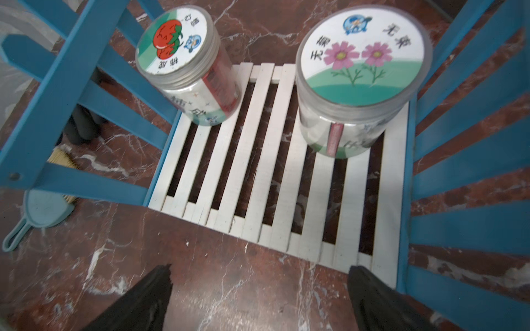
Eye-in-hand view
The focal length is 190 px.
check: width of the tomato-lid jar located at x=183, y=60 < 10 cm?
yes
